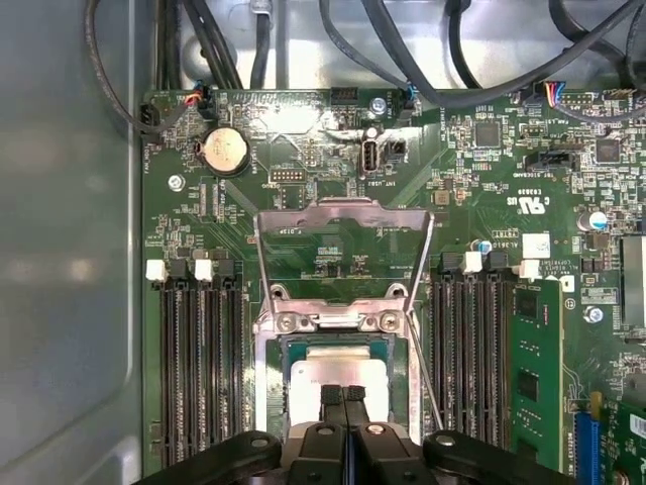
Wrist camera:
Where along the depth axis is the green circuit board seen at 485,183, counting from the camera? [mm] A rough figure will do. 188 millimetres.
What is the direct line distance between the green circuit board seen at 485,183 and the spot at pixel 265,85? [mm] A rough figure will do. 118 millimetres.
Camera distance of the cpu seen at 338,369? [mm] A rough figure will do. 177 millimetres.
